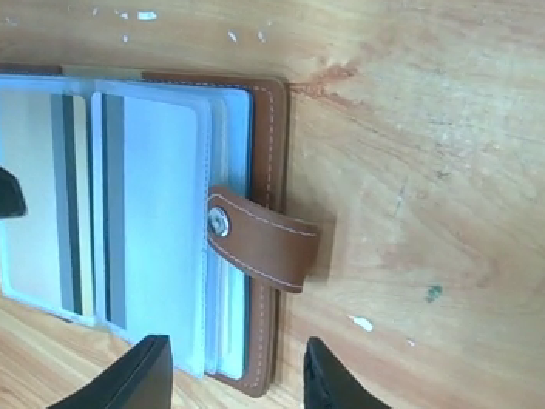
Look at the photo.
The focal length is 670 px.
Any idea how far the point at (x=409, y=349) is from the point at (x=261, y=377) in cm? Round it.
around 5 cm
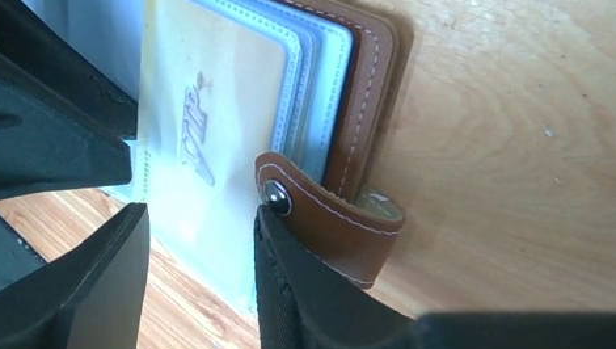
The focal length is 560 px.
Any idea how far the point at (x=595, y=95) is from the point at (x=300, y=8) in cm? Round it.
around 6 cm
